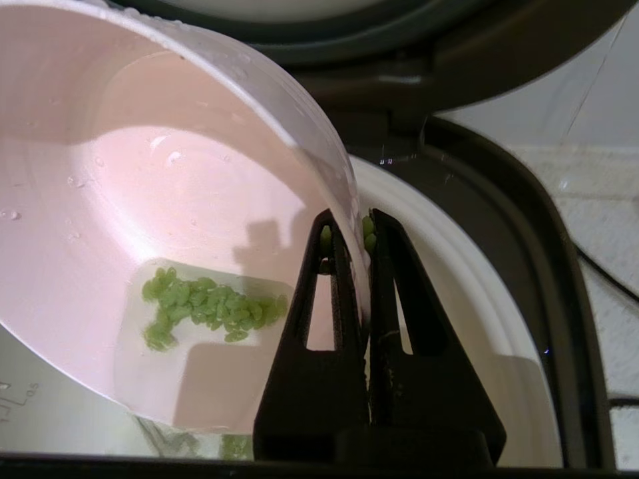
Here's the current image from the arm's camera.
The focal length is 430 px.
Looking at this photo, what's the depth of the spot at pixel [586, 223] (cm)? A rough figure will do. 37
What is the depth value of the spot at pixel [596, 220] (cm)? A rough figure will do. 37
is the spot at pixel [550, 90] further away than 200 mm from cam Yep.
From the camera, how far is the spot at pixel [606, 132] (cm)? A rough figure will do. 33
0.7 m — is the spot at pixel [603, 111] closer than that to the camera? Yep.
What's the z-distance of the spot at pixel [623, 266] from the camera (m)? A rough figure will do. 0.34
